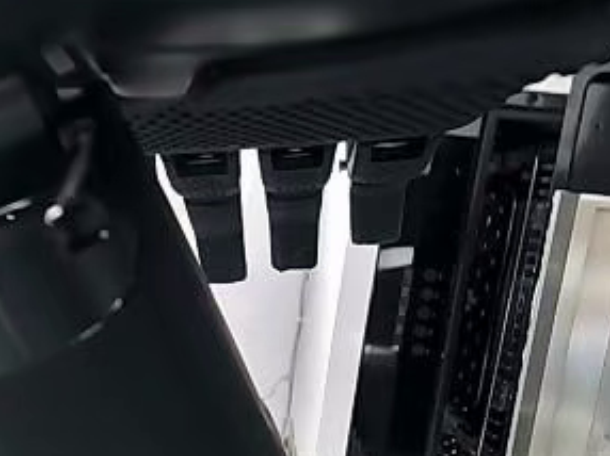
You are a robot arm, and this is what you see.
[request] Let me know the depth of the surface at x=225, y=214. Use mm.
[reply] 144 mm
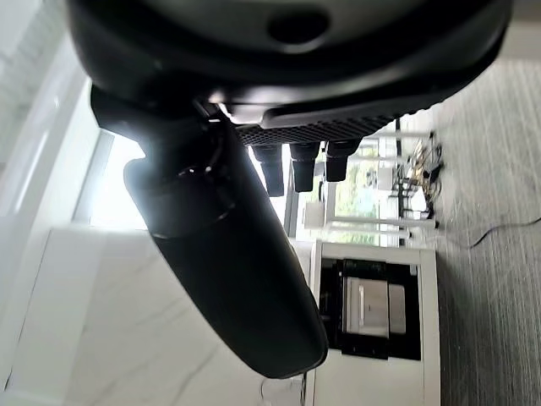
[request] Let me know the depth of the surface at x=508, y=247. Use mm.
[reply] 1004 mm
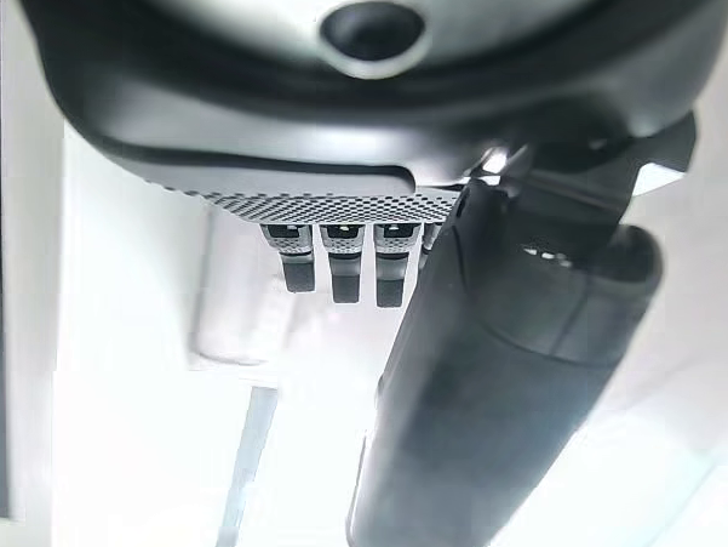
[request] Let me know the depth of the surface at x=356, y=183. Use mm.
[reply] 69 mm
